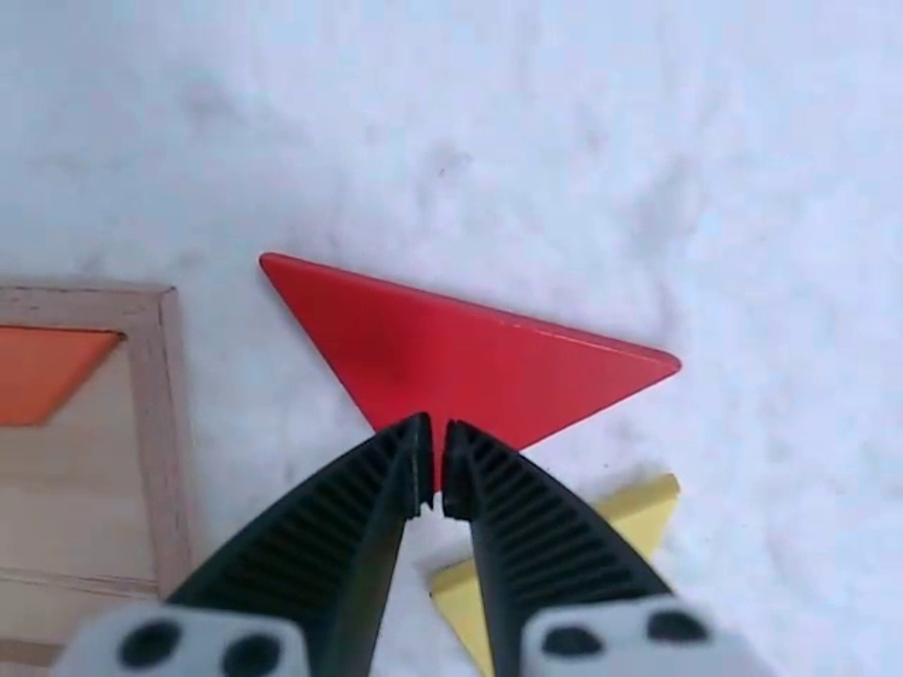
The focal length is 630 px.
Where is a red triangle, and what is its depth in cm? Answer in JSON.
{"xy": [466, 351], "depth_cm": 13.9}
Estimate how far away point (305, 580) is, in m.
0.09
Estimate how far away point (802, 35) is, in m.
0.12
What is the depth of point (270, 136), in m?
0.14
